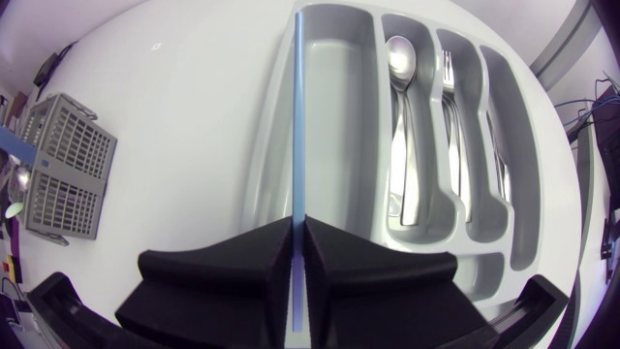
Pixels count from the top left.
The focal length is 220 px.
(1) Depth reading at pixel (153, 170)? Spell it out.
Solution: twenty centimetres
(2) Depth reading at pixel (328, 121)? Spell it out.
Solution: twenty centimetres
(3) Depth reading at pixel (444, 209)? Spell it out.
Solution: fourteen centimetres
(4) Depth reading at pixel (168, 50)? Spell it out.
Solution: twenty-seven centimetres
